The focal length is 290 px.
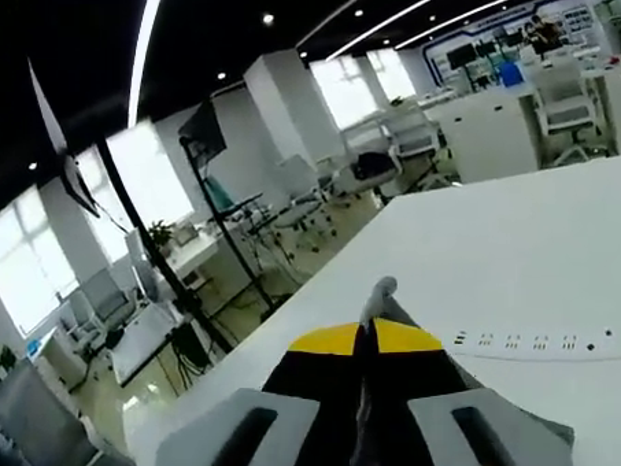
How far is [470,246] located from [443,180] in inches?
103.43

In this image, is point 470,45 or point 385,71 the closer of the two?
point 470,45

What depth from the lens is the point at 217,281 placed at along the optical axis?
3.439m

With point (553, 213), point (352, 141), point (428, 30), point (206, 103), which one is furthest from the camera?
point (428, 30)

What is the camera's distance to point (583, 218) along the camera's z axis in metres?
0.387

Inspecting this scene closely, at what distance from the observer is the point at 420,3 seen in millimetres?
3559

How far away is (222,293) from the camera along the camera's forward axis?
3.331 m

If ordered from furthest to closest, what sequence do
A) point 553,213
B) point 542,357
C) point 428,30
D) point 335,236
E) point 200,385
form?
point 428,30
point 335,236
point 200,385
point 553,213
point 542,357

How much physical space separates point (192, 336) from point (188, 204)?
9.693ft

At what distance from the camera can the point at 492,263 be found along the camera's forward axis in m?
0.476

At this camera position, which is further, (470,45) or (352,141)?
(470,45)

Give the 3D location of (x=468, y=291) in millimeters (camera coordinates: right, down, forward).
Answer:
(274, 112, 458)

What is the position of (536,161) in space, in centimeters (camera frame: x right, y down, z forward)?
(188.7, -55.8, 185.5)

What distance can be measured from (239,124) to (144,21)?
3.111 metres

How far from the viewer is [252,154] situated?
192.78 inches

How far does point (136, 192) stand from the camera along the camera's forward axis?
13.069ft

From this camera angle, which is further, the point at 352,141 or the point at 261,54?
the point at 261,54

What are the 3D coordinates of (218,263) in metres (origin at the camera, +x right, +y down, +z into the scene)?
(-1.082, 0.379, 3.305)

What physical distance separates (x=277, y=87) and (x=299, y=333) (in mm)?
4238

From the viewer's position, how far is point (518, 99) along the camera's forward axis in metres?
1.710

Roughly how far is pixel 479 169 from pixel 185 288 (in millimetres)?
2518

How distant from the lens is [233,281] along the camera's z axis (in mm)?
3301

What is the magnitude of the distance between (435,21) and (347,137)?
4.179 metres
